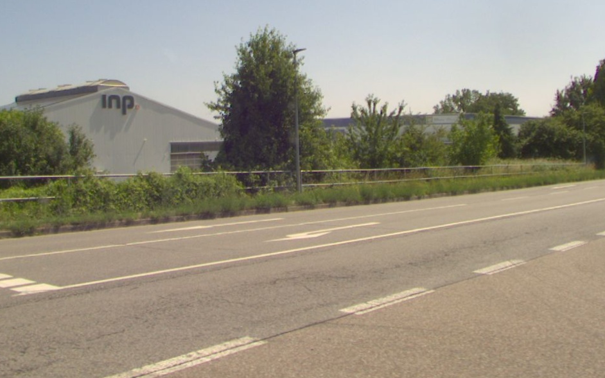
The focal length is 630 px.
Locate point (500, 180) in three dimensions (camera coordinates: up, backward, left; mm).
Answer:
(579, -44310, -13298)

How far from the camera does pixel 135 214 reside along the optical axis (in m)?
17.0

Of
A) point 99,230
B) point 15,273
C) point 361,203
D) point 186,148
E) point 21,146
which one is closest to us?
point 15,273

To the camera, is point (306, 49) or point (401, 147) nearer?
point (306, 49)

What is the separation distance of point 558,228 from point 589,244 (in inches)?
105

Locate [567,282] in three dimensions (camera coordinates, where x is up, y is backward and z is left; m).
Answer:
(-1.11, -8.36, -3.30)

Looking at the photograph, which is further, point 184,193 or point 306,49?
point 306,49

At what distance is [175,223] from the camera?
1708 centimetres

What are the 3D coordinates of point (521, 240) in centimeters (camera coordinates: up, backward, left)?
(-94, -1266, -417)

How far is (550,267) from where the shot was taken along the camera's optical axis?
9.42 meters

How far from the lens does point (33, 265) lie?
9.40 m

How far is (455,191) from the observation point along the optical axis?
31.7 metres

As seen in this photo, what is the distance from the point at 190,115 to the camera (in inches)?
2498

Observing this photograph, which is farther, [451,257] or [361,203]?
[361,203]

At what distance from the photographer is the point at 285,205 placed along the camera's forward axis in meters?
21.5

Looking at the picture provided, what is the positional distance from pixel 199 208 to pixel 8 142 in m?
13.3

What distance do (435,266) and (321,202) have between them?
45.1 feet

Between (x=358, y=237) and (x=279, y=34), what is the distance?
1624 cm

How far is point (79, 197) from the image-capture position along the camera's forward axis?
18113mm

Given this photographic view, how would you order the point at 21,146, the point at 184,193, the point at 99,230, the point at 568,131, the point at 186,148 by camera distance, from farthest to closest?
the point at 568,131, the point at 186,148, the point at 21,146, the point at 184,193, the point at 99,230

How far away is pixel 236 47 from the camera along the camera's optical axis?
2682 cm

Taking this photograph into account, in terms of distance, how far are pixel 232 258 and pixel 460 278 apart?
3.52 meters

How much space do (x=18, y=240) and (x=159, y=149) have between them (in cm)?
4875
